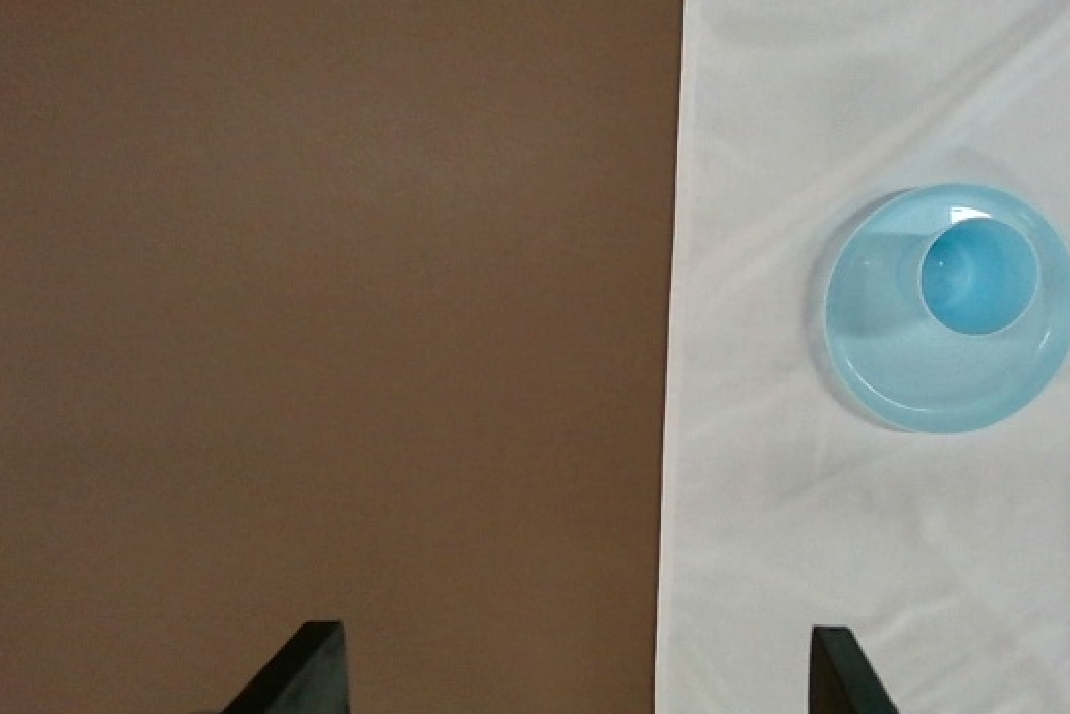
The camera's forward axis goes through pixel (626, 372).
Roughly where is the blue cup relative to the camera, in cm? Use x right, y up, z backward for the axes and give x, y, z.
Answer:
25.7, 7.0, -57.9
